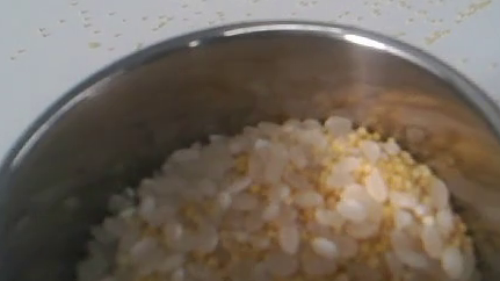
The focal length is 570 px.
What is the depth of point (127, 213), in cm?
10.3
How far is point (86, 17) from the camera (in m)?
0.24
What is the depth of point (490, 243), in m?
0.09
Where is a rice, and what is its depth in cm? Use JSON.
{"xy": [290, 264], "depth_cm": 9.1}
